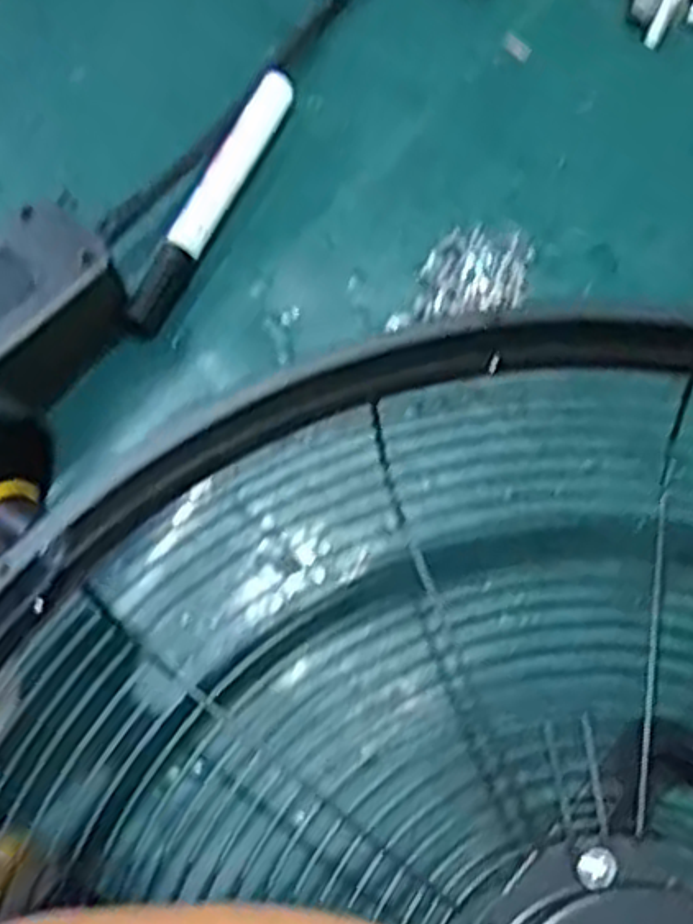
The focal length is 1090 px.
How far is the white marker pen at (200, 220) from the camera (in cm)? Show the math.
Opposite edges: (285, 72), (129, 333)
Actual size across the line of sight ≈ 14.0 cm
Size in the image = sqrt((285 - 129)^2 + (333 - 72)^2) = 304 px
Distance = focal length * actual size / size in the image = 1090 * 14.0 / 304 = 50.2 cm
